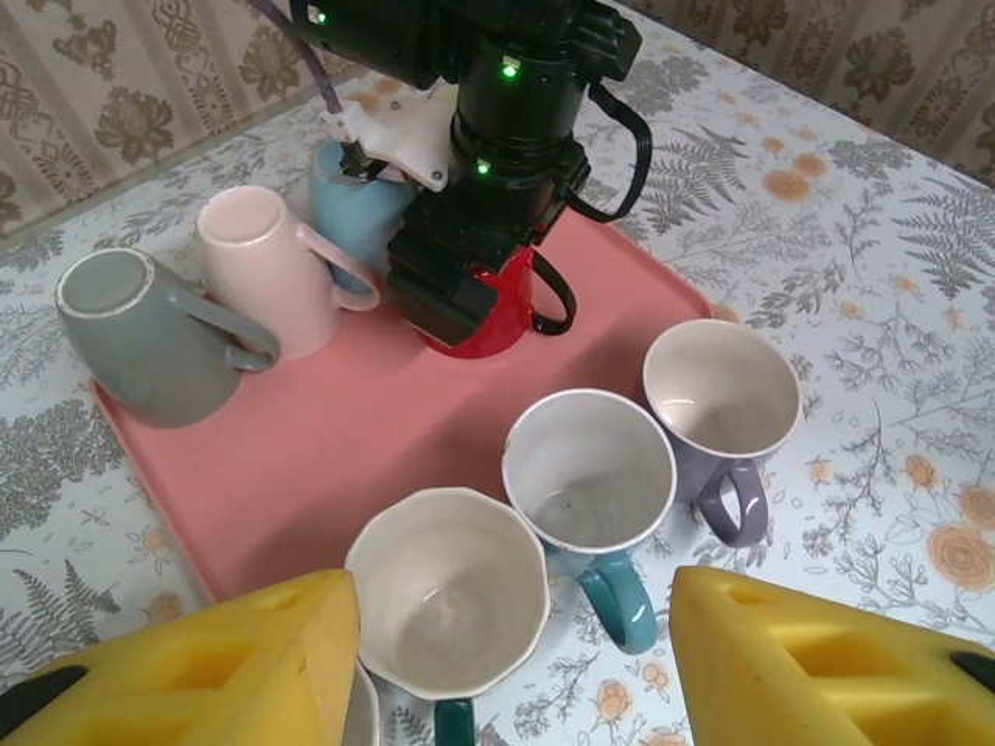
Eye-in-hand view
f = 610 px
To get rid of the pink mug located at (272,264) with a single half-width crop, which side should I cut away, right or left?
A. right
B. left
B

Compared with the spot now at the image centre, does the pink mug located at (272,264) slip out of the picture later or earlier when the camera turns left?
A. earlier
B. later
B

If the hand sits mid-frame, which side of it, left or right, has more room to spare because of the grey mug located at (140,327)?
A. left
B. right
B

